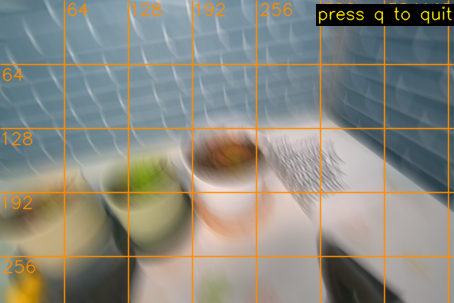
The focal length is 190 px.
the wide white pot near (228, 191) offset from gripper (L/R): right: 0.4 cm
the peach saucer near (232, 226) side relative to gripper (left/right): right
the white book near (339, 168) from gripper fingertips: 31.2 cm
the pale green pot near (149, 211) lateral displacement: left: 10.7 cm
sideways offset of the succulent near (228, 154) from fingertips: right: 0.5 cm
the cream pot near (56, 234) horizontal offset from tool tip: left: 22.5 cm
